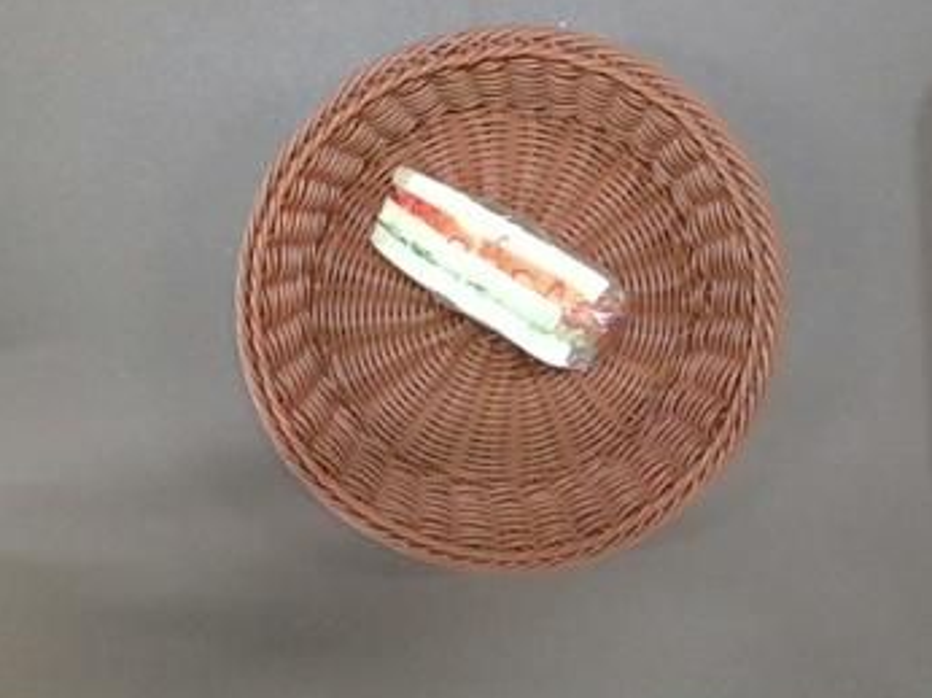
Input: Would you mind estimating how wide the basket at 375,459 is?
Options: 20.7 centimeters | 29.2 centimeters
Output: 29.2 centimeters
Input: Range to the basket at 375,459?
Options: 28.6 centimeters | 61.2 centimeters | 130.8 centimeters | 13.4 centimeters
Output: 61.2 centimeters
